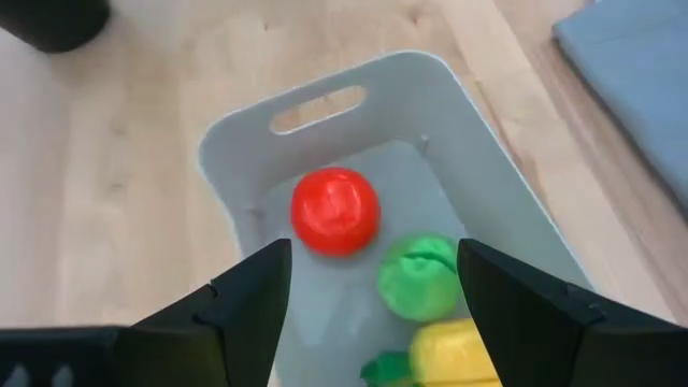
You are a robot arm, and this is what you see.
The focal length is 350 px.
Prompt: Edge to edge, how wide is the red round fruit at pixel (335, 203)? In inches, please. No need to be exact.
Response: 2 inches

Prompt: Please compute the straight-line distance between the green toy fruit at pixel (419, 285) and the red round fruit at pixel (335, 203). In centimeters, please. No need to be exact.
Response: 6 centimeters

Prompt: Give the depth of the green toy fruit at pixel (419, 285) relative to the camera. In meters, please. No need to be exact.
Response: 0.17 meters

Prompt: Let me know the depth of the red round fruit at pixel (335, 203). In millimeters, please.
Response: 193 millimeters

